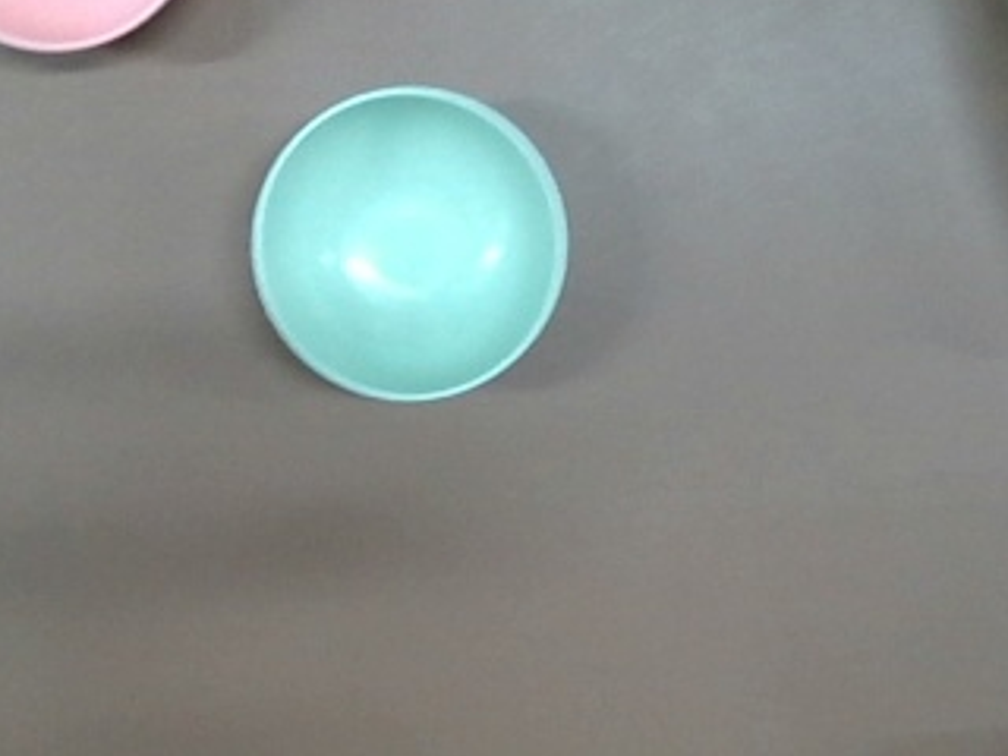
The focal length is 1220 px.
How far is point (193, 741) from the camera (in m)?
0.637
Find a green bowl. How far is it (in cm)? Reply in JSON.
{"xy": [407, 244], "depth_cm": 57.5}
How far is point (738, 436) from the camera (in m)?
0.595
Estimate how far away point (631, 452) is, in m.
0.599
